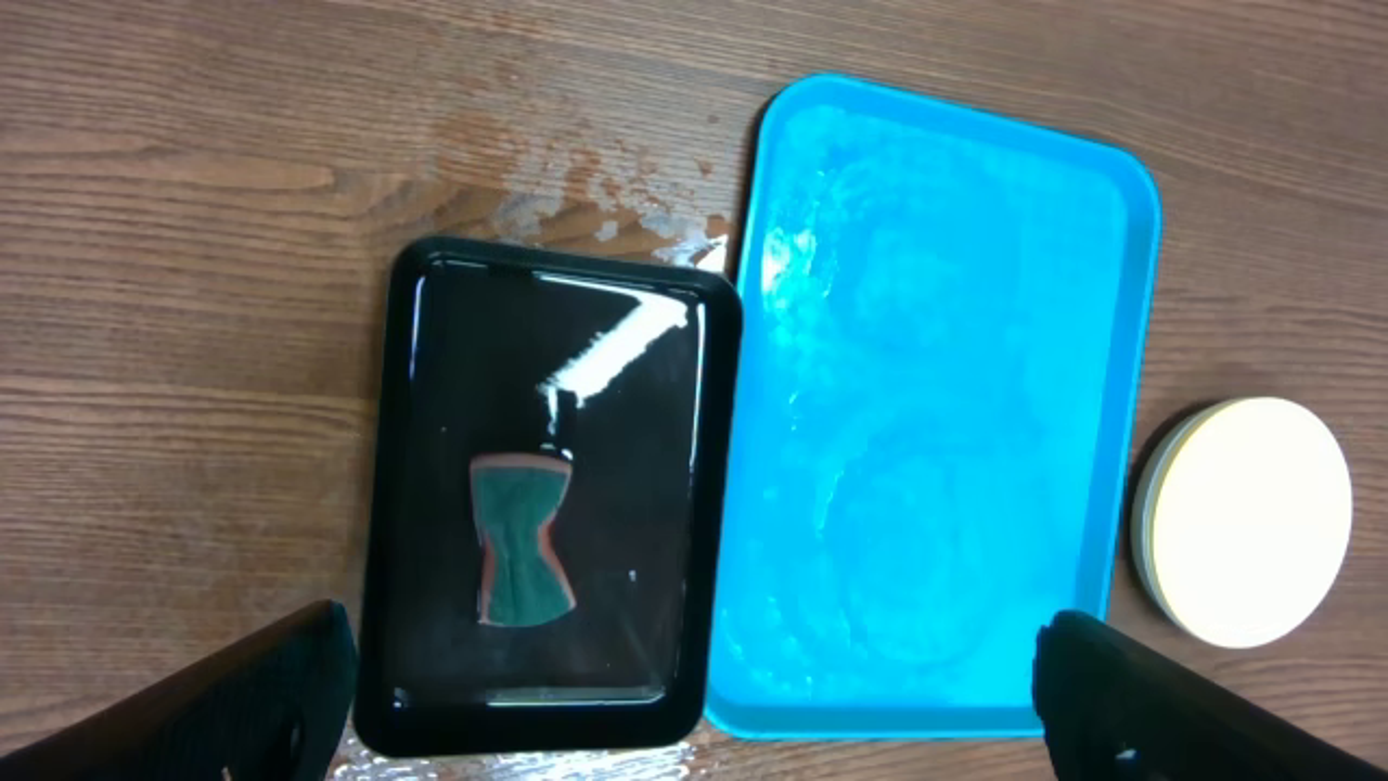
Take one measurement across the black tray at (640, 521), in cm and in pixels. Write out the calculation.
Actual size ≈ 19.2 cm
Edges: (376, 491), (719, 526)
Apparent size = √((719 - 376)² + (526 - 491)²) = 345 px
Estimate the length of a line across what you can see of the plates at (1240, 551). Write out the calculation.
Actual size ≈ 18.7 cm
Edges: (1240, 398), (1240, 647)
Apparent size = 647 - 398 = 249 px
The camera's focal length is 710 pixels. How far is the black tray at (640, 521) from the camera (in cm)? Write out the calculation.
Depth = focal length · actual size / apparent size = 710 · 19.2 / 345 = 39.5 cm
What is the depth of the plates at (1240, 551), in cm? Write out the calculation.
Depth = focal length · actual size / apparent size = 710 · 18.7 / 249 = 53.3 cm
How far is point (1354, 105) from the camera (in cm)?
55.6
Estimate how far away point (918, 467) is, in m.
0.470
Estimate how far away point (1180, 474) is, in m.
0.503
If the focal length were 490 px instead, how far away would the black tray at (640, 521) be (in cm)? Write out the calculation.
Depth = focal length · actual size / apparent size = 490 · 19.2 / 345 = 27.3 cm
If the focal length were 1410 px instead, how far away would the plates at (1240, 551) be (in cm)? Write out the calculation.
Depth = focal length · actual size / apparent size = 1410 · 18.7 / 249 = 105.9 cm
